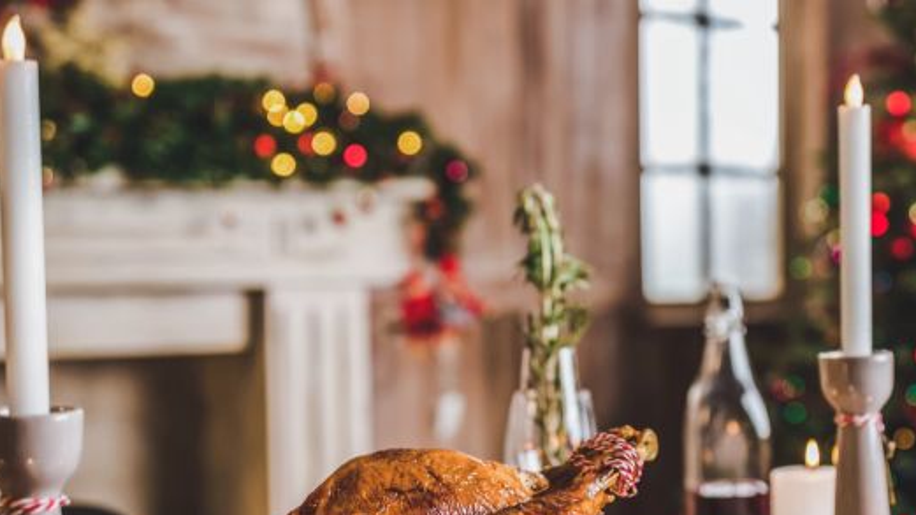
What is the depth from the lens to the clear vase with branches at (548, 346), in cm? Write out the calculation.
Opposite edges: (542, 185), (530, 472)
Real span parallel to the image plane ≈ 28.4 cm
Span in pixels = √((542 − 530)² + (472 − 185)²) = 287 px
Focal length ≈ 1400 px
Distance = focal length × real span ÷ span in pixels = 1400 × 28.4 ÷ 287 = 138.5 cm
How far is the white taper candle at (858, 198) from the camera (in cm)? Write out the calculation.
Opposite edges: (853, 75), (856, 356)
Real span parallel to the image plane ≈ 24.2 cm
Span in pixels = √((856 − 853)² + (356 − 75)²) = 281 px
Distance = focal length × real span ÷ span in pixels = 1400 × 24.2 ÷ 281 = 120.6 cm
